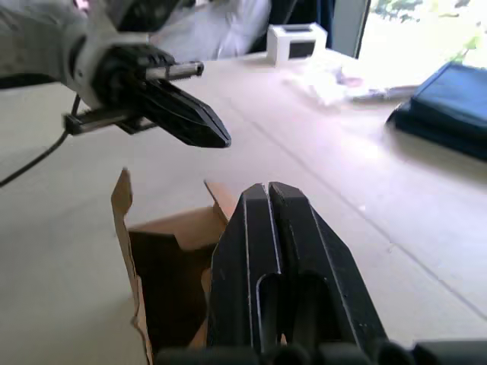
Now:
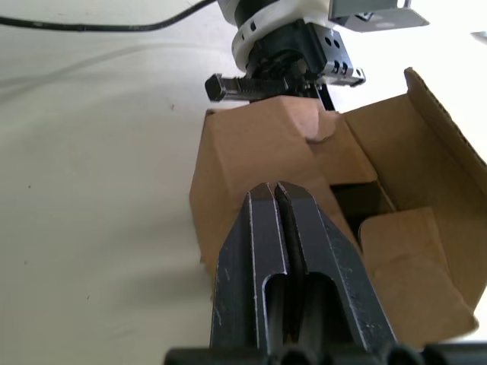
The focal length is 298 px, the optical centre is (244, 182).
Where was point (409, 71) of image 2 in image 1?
[210, 185]
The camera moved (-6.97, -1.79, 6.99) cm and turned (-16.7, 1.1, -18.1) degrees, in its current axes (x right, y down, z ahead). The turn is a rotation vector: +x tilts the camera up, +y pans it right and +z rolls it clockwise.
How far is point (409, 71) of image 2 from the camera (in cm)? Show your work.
Match in image 1: (210, 185)
Lens distortion: small
With the camera's turn undone = (210, 185) rotated by (16.7, -1.1, 18.1) degrees = (217, 85)
Disparity in x = 217 - 409 = -192 px
Pixels from centre = 217 - 244 = -27 px
Depth = (focal length * move right - pixels from centre * move ahead) / disparity = (298 * (-6.97) - (-27) * 6.99) / (-192) = (-2077.06 - (-188.73)) / (-192) = -1888.33 / (-192) = 9.8 cm
